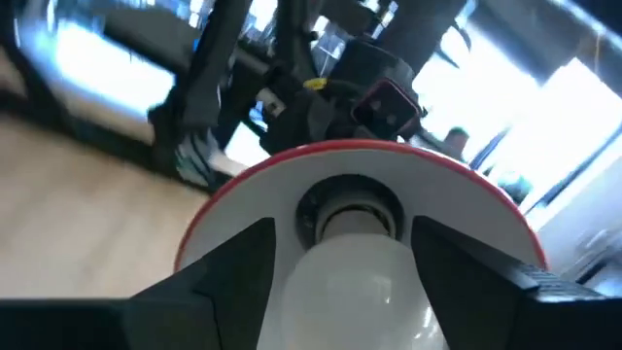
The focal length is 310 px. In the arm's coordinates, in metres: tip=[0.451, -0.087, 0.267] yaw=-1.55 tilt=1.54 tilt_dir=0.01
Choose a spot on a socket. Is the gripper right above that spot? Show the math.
Socket: pixel (347, 210)
Going straight down, the gripper lands at: (314, 268)
Gap right in the image ≈ 0.004 m
Gap up in the image ≈ 0.022 m
Image right, in the arm's axes = (cos(yaw), sin(yaw)) = (cos(-1.55), sin(-1.55)) = (0.021, -1.000)
Image up, in the arm's axes = (-sin(yaw), cos(yaw)) = (1.000, 0.021)
Move = gap right × image right + gap up × image up = 0.004 × (0.021, -1.000) + 0.022 × (1.000, 0.021) = (0.022, -0.004) m
Target = tip + move = (0.451, -0.087) + (0.022, -0.004) = (0.473, -0.091) m
Distance to move = √(0.022² + (-0.004)²) = 0.022 m
Lined up (within 0.02 m)? 0.022 ≥ 0.02, so no
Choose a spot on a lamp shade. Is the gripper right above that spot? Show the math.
Lamp shade: pixel (355, 166)
Going straight down, the gripper lands at: (314, 268)
Gap right in the image ≈ -0.004 m
Gap up in the image ≈ 0.023 m
Image right, in the arm's axes = (cos(yaw), sin(yaw)) = (cos(-1.55), sin(-1.55)) = (0.021, -1.000)
Image up, in the arm's axes = (-sin(yaw), cos(yaw)) = (1.000, 0.021)
Move = gap right × image right + gap up × image up = -0.004 × (0.021, -1.000) + 0.023 × (1.000, 0.021) = (0.023, 0.004) m
Target = tip + move = (0.451, -0.087) + (0.023, 0.004) = (0.474, -0.083) m
Distance to move = √(0.023² + 0.004²) = 0.023 m
Lined up (within 0.02 m)? 0.023 ≥ 0.02, so no
